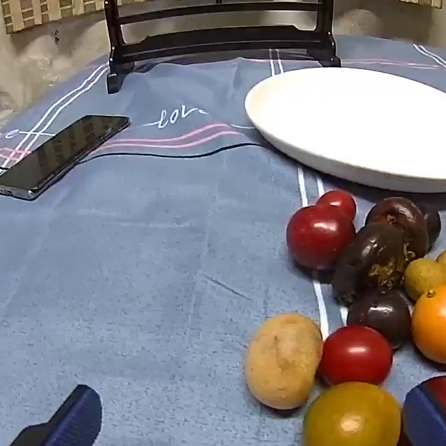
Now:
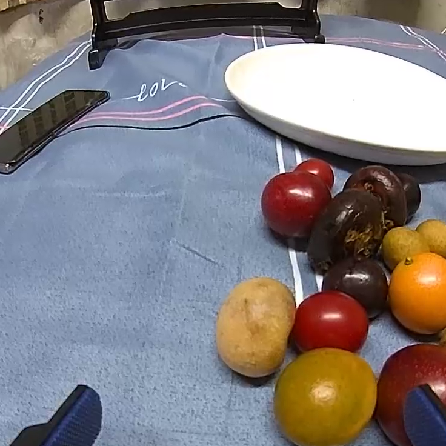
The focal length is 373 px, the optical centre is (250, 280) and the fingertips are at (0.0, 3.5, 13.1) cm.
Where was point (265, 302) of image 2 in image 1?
[294, 338]
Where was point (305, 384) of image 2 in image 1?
[332, 416]
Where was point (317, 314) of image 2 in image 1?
[343, 348]
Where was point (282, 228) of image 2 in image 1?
[307, 261]
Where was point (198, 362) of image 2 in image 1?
[227, 393]
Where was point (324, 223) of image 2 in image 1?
[349, 257]
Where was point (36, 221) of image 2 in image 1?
[60, 249]
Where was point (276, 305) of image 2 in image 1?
[304, 342]
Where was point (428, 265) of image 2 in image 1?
out of view
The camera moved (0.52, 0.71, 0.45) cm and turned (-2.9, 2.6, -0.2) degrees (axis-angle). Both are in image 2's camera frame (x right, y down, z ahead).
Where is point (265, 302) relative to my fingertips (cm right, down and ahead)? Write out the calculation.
In image 1: (294, 338)
Lens distortion: small
With the camera's turn undone = (294, 338) rotated by (2.9, -2.6, 0.2) degrees = (277, 319)
Parallax in y = 319 - 302 = 17 px
Pixels from centre = 319 - 280 = 39 px
Depth = (focal length × move down - pixels from centre × move ahead) / parallax = (373 × 0.71 - 39 × 0.45) / 17 = (264.83 - 17.55) / 17 = 247.28 / 17 = 14.5 cm
Right of the camera = (x - centre x) × depth / focal length = (265 - 250) × 14.5 / 373 = 0.6 cm
Down from the camera = (y - centre y) × depth / focal length = (302 - 280) × 14.5 / 373 = 0.9 cm
From the fingertips = (right, down, depth) - fingertips = (0.6, 0.9, 14.5) - (0.0, 3.5, 13.1) = (0.6, -2.6, 1.4) cm
Would closing now pinch that exact spot? no
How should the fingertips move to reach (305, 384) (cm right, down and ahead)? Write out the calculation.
In image 1: (332, 416)
Lens distortion: too large to triangulate
Depth by eye ≈ 12.4 cm
Right of the camera ≈ 1.9 cm
Down from the camera ≈ 3.6 cm
From the fingertips = (right, down, depth) - fingertips = (1.9, 3.6, 12.4) - (0.0, 3.5, 13.1) = (1.9, 0.1, -0.7) cm
Would closing now pinch that exact spot? yes
